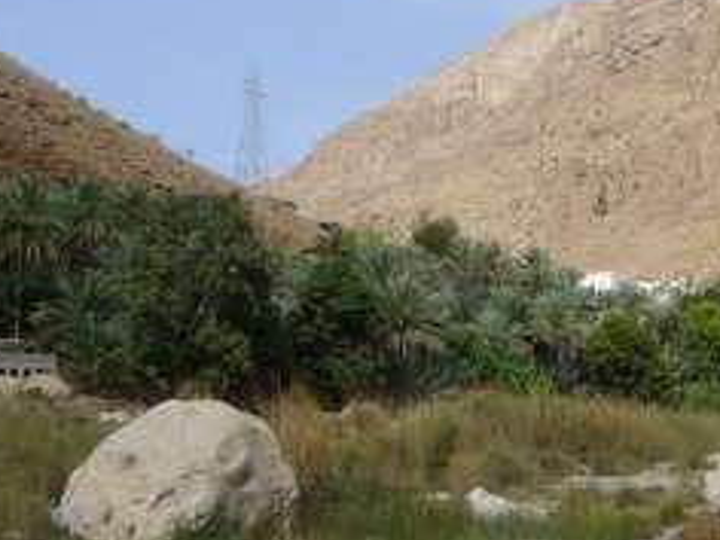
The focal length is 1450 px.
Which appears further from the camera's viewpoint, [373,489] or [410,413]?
[410,413]

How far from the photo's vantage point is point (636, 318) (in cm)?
4539

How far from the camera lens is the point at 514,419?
27.3 m

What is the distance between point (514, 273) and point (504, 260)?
1.50 meters

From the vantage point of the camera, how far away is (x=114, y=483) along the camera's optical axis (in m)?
15.9

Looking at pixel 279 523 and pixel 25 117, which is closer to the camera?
pixel 279 523

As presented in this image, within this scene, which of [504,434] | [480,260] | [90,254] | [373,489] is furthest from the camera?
[480,260]

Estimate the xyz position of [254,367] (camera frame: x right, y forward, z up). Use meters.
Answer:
(-2.34, 33.25, -2.21)

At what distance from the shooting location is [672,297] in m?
56.4

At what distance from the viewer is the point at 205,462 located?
15.7 m

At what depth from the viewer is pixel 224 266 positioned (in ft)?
105

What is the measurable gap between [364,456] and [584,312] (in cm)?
2413

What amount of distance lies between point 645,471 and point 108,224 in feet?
53.1

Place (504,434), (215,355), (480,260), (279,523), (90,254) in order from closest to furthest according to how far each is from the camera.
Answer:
(279,523)
(504,434)
(215,355)
(90,254)
(480,260)

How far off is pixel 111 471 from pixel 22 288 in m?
20.9

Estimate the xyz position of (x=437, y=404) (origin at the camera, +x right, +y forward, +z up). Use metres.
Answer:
(1.51, 28.00, -2.59)

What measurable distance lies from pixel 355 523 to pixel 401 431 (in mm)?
7614

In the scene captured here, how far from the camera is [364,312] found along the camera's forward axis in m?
36.2

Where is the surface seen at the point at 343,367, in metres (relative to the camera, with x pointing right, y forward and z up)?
(-0.37, 34.85, -2.33)

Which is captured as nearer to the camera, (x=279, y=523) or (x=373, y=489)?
(x=279, y=523)

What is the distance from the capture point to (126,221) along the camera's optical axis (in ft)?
121

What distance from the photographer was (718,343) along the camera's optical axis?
48.1m

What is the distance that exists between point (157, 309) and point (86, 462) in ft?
47.4
